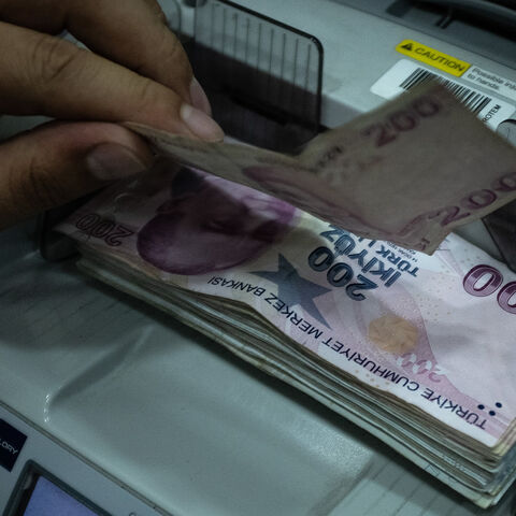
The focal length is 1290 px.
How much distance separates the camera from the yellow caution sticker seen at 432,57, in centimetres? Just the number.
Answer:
48.6
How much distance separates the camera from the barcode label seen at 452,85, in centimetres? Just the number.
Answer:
47.0
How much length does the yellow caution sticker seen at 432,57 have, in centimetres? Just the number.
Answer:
2.7
